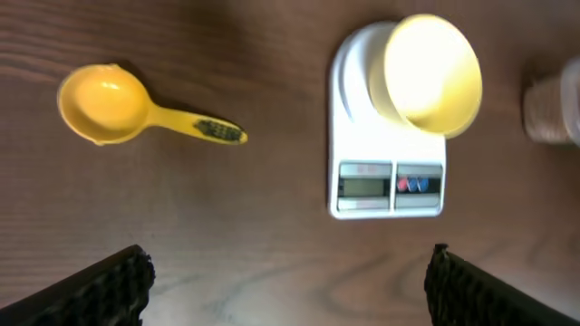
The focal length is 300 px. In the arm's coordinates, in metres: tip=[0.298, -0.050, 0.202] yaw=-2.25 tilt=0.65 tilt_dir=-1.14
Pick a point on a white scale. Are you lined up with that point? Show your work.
White scale: at (363, 136)
Going straight down, the gripper lands at: (223, 219)
Gap right in the picture ≈ 0.145 m
Gap up in the picture ≈ 0.090 m
Picture right, in the arm's axes = (cos(yaw), sin(yaw)) = (cos(-2.25), sin(-2.25)) = (-0.628, -0.778)
Picture up, in the arm's axes = (-sin(yaw), cos(yaw)) = (0.778, -0.628)
Move = gap right × picture right + gap up × picture up = 0.145 × (-0.628, -0.778) + 0.090 × (0.778, -0.628) = (-0.021, -0.169) m
Target = tip + move = (0.298, -0.050) + (-0.021, -0.169) = (0.277, -0.219) m
Length of the move = √((-0.021)² + (-0.169)²) = 0.170 m
Lined up (within 0.02 m)? 0.170 ≥ 0.02, so no
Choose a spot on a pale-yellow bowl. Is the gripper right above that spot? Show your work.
Pale-yellow bowl: at (430, 73)
Going straight down, the gripper lands at: (223, 219)
Gap right in the picture ≈ 0.219 m
Gap up in the picture ≈ 0.163 m
Picture right, in the arm's axes = (cos(yaw), sin(yaw)) = (cos(-2.25), sin(-2.25)) = (-0.628, -0.778)
Picture up, in the arm's axes = (-sin(yaw), cos(yaw)) = (0.778, -0.628)
Move = gap right × picture right + gap up × picture up = 0.219 × (-0.628, -0.778) + 0.163 × (0.778, -0.628) = (-0.011, -0.273) m
Target = tip + move = (0.298, -0.050) + (-0.011, -0.273) = (0.287, -0.323) m
Length of the move = √((-0.011)² + (-0.273)²) = 0.273 m
Lined up (within 0.02 m)? 0.273 ≥ 0.02, so no
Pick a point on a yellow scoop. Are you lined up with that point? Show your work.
Yellow scoop: at (100, 102)
Going straight down, the gripper lands at: (223, 219)
Gap right in the picture ≈ -0.110 m
Gap up in the picture ≈ 0.101 m
Picture right, in the arm's axes = (cos(yaw), sin(yaw)) = (cos(-2.25), sin(-2.25)) = (-0.628, -0.778)
Picture up, in the arm's axes = (-sin(yaw), cos(yaw)) = (0.778, -0.628)
Move = gap right × picture right + gap up × picture up = -0.110 × (-0.628, -0.778) + 0.101 × (0.778, -0.628) = (0.148, 0.022) m
Target = tip + move = (0.298, -0.050) + (0.148, 0.022) = (0.446, -0.028) m
Length of the move = √(0.148² + 0.022²) = 0.150 m
Lined up (within 0.02 m)? 0.150 ≥ 0.02, so no
